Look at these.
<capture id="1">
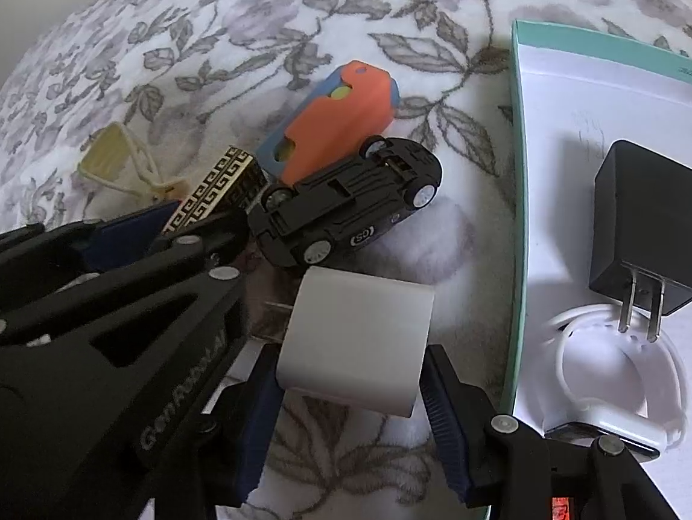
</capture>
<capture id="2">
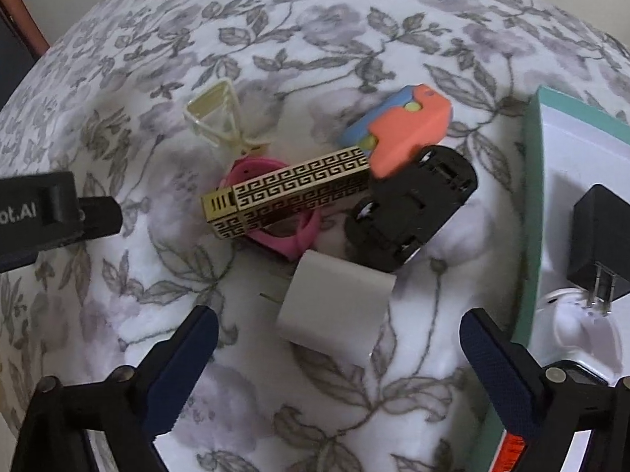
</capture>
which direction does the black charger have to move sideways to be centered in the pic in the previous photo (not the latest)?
Left.
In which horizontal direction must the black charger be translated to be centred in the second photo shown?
Left.
